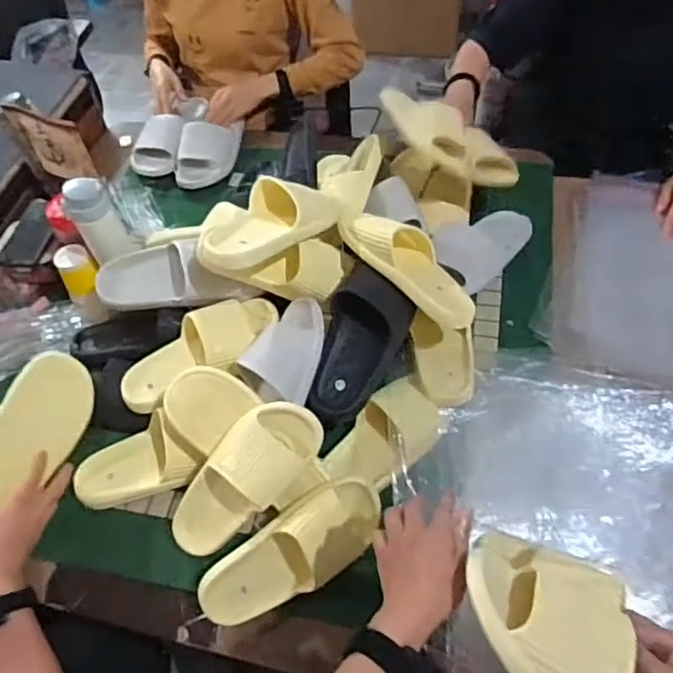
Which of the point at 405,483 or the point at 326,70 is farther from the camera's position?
the point at 326,70

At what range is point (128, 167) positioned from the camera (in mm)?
1176

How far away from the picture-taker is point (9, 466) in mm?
757

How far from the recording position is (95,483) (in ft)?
2.684

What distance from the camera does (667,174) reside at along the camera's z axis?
1.105 meters

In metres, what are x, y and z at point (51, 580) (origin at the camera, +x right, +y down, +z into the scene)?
(-0.364, 0.311, 0.766)

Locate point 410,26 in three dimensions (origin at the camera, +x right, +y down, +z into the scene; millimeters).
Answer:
(246, -1028, 1990)

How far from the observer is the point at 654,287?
3.332 feet

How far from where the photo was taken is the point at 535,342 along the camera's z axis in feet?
2.921

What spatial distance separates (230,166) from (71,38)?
66.5 centimetres

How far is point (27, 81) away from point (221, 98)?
1.505 ft

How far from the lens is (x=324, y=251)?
0.873 m

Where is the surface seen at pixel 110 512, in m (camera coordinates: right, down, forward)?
(-0.303, 0.235, 0.803)

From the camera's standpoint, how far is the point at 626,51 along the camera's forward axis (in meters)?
1.081

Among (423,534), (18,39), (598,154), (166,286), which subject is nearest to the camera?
(423,534)

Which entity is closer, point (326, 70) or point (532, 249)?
point (532, 249)

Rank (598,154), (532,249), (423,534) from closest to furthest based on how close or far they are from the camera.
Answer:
(423,534), (532,249), (598,154)

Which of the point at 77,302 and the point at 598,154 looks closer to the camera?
the point at 77,302

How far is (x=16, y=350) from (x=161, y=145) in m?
0.471

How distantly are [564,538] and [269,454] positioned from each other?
378mm

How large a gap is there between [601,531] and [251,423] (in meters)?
0.445

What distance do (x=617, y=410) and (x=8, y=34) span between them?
161.0cm

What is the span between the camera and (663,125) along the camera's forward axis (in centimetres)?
108.3
